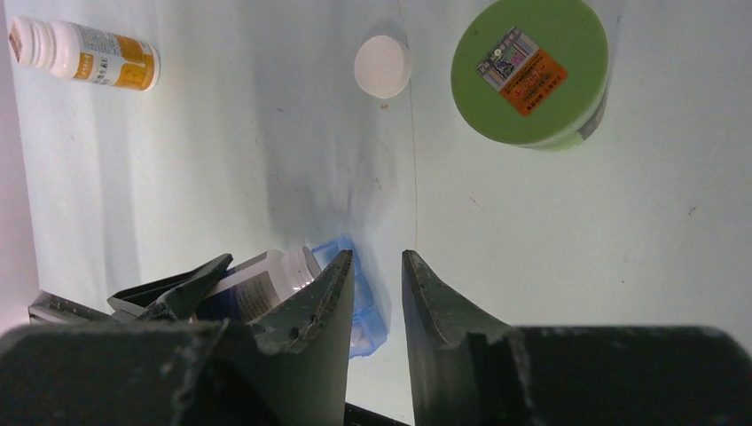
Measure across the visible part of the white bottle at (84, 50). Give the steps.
Actual size ≈ 4.6 cm
Edges: (77, 79), (90, 29)
Size in the image = √((90 - 77)² + (79 - 29)²) = 52 px
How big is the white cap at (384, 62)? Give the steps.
Actual size ≈ 3.8 cm
Edges: (369, 93), (396, 40)
Size in the image = √((396 - 369)² + (93 - 40)²) = 59 px
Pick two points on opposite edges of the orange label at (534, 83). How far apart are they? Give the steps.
Actual size ≈ 1.2 cm
Edges: (520, 69), (547, 96)
Size in the image = √((547 - 520)² + (96 - 69)²) = 38 px
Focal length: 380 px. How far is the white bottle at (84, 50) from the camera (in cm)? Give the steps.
Depth = focal length × actual size / size in the image = 380 × 4.6 / 52 = 33.6 cm
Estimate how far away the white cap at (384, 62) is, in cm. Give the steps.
Depth = focal length × actual size / size in the image = 380 × 3.8 / 59 = 24.5 cm
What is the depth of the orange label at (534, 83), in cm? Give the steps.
Depth = focal length × actual size / size in the image = 380 × 1.2 / 38 = 12.0 cm
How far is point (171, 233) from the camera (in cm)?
41.4
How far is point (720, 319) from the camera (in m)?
0.187
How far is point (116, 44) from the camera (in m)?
0.356
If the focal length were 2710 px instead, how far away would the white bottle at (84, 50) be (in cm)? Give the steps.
Depth = focal length × actual size / size in the image = 2710 × 4.6 / 52 = 239.7 cm
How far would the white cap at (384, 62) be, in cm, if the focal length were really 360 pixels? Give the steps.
Depth = focal length × actual size / size in the image = 360 × 3.8 / 59 = 23.2 cm
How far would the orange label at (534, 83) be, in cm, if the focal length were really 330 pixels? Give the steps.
Depth = focal length × actual size / size in the image = 330 × 1.2 / 38 = 10.4 cm
